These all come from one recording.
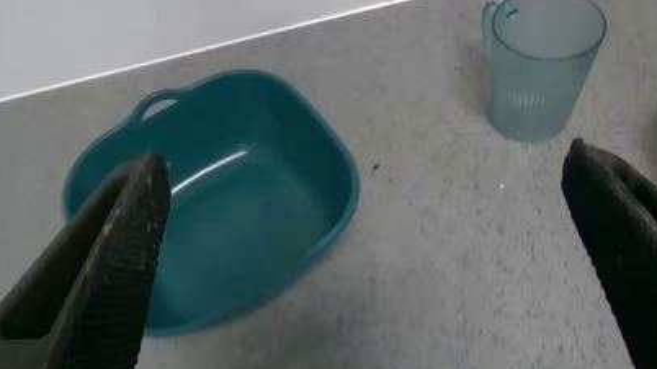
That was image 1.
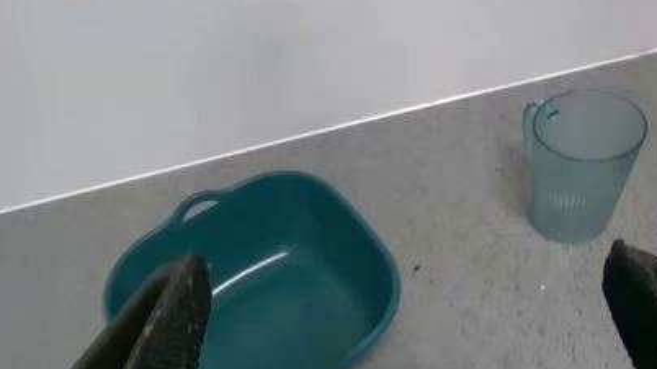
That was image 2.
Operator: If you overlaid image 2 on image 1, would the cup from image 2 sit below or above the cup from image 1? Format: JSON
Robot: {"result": "below"}
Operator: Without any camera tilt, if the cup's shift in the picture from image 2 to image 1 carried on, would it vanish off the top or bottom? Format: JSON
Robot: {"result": "top"}
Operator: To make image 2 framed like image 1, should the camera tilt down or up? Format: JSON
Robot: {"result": "down"}
